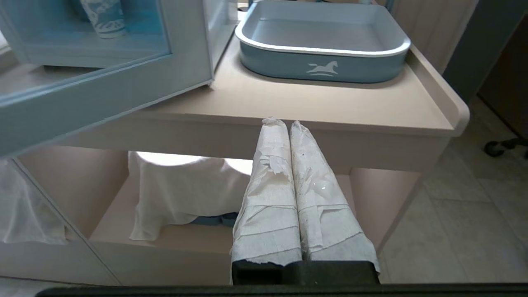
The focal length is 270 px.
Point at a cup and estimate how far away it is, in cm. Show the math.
Position in the image: (109, 22)
Endpoints: (90, 20), (123, 15)
Apparent size = √((123 - 90)² + (20 - 15)²) = 33 px
True size ≈ 5.7 cm
Depth = focal length × true size / apparent size = 270 × 5.7 / 33 = 46.6 cm
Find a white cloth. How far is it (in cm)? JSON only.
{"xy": [30, 223], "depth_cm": 77.7}
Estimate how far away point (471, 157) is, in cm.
160.5
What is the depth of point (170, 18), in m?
0.375
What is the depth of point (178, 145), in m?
0.479
